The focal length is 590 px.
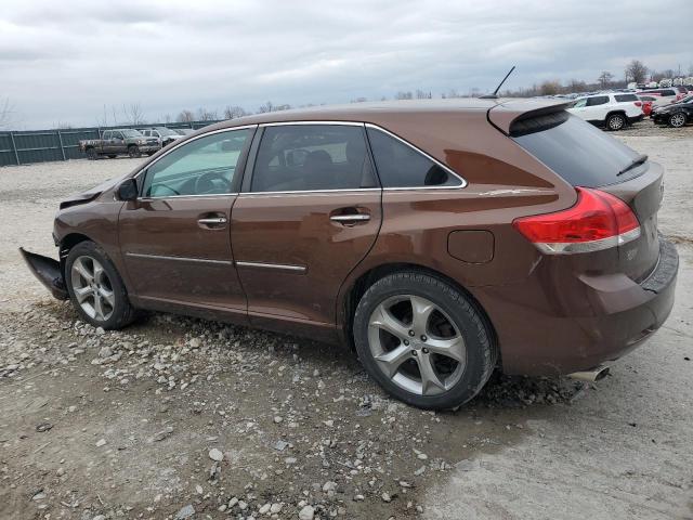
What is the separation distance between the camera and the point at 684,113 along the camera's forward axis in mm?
25750

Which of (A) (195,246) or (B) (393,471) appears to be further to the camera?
(A) (195,246)

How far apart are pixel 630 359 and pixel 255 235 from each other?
2554mm

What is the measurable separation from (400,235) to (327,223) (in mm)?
477

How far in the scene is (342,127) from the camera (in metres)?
3.46

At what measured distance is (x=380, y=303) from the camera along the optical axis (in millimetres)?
3211

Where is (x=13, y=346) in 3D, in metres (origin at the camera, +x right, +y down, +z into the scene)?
(-2.59, 0.67, 4.55)

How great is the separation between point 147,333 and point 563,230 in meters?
3.36

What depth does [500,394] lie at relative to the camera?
11.2 ft

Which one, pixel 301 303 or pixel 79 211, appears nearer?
pixel 301 303

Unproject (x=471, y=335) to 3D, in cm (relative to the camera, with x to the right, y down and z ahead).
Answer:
(63, 38, 295)

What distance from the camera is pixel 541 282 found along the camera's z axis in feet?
8.95

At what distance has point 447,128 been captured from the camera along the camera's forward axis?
309cm

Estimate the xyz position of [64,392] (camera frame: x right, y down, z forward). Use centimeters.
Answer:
(-182, 85, 377)

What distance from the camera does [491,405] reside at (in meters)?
3.30

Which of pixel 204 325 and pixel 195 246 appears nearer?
pixel 195 246

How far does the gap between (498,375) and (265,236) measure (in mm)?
1660

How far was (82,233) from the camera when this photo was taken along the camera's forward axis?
15.4ft

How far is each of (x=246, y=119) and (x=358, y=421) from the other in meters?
2.10

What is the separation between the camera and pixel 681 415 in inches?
124

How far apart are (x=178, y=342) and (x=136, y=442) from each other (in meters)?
1.36

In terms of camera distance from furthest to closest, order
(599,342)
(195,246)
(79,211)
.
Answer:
(79,211) > (195,246) > (599,342)

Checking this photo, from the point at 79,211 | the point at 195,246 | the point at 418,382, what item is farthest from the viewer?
the point at 79,211
